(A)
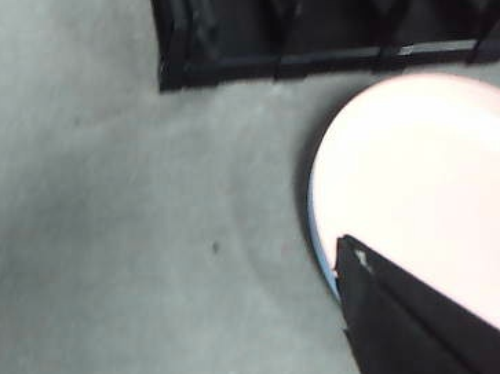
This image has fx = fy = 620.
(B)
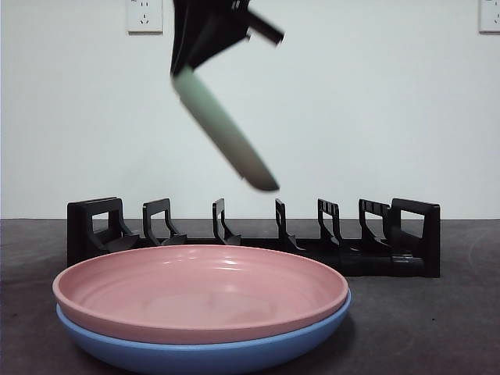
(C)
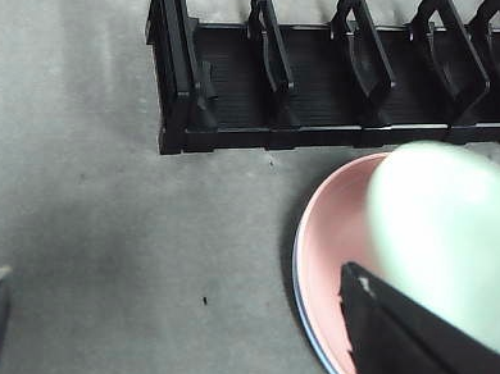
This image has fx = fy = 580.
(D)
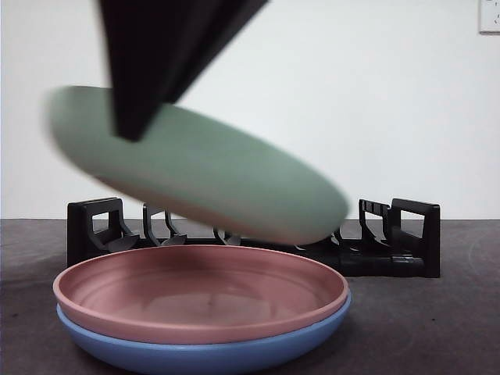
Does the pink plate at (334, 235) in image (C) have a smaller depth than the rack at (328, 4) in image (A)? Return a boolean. True
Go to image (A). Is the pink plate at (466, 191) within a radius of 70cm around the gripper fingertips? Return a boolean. True
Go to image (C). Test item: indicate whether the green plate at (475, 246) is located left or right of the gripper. Right.
